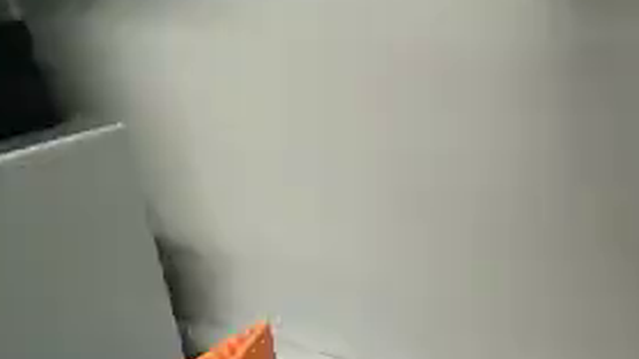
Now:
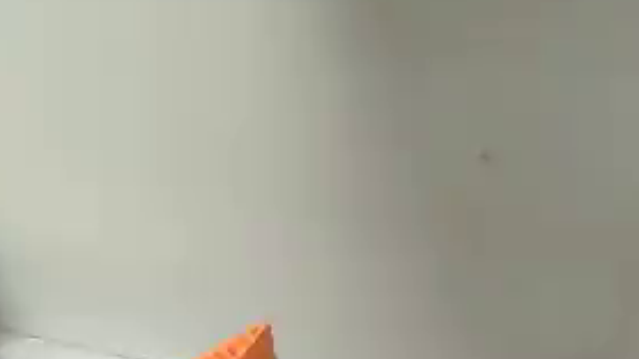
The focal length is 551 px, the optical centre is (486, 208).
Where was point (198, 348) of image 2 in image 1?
[390, 352]
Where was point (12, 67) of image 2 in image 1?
[289, 116]
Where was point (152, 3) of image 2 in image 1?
[419, 73]
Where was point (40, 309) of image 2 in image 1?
[256, 311]
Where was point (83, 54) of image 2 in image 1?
[352, 108]
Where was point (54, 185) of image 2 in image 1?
[298, 208]
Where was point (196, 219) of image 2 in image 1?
[415, 241]
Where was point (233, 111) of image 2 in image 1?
[467, 156]
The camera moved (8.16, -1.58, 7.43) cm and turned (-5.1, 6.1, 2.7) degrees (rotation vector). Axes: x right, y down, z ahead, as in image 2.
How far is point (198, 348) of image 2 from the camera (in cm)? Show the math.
In image 1: (390, 352)
Lens distortion: small
Corrected for the turn = (390, 352) rotated by (5.1, -6.1, -2.7) degrees = (337, 309)
Shift in x = 337 - 198 = 139 px
Pixels from centre = 337 - 486 = -149 px
Depth = (focal length * move right - pixels from centre * move ahead) / shift = (551 * 8.16 - (-149) * 7.43) / 139 = (4496.16 - (-1107.07)) / 139 = 5603.23 / 139 = 40.3 cm
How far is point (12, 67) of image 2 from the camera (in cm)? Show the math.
In image 1: (289, 116)
Lens distortion: small
Corrected for the turn = (289, 116) rotated by (5.1, -6.1, -2.7) degrees = (210, 71)
Shift in x = 210 - 12 = 198 px
Pixels from centre = 210 - 486 = -276 px
Depth = (focal length * move right - pixels from centre * move ahead) / shift = (551 * 8.16 - (-276) * 7.43) / 198 = (4496.16 - (-2050.68)) / 198 = 6546.84 / 198 = 33.1 cm
